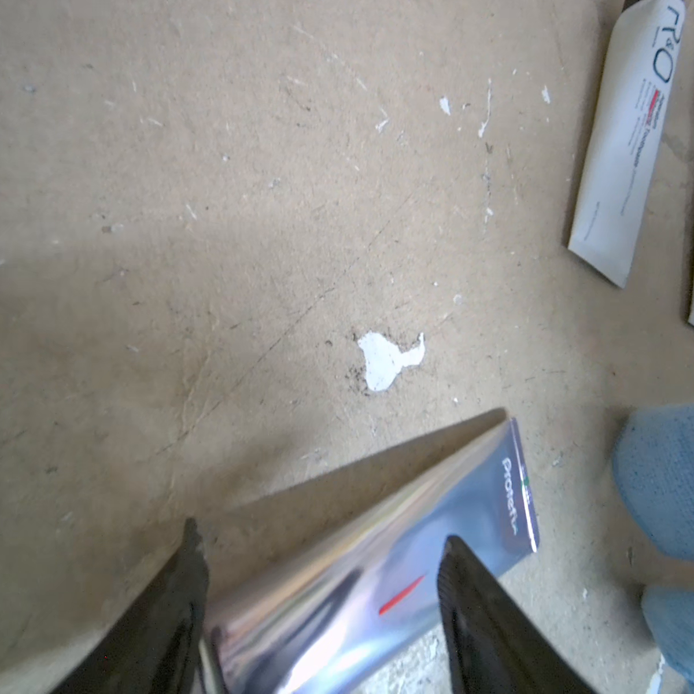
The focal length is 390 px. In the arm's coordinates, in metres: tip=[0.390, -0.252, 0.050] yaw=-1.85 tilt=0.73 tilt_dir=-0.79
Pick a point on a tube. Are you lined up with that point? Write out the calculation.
Tube: pixel (642, 54)
Spot straight below the gripper: (284, 520)
Error right in the picture: about 0.181 m
Error up in the picture: about 0.204 m
Picture right, in the arm's axes = (cos(yaw), sin(yaw)) = (cos(-1.85), sin(-1.85)) = (-0.276, -0.961)
Picture up, in the arm's axes = (-sin(yaw), cos(yaw)) = (0.961, -0.276)
Move = error right * picture right + error up * picture up = 0.181 * (-0.276, -0.961) + 0.204 * (0.961, -0.276) = (0.146, -0.230) m
New position = tip + move = (0.390, -0.252) + (0.146, -0.230) = (0.536, -0.482) m
Distance to move = sqrt(0.146^2 + (-0.230)^2) = 0.272 m
Lined up (within 0.02 m)? 0.272 >= 0.02, so no
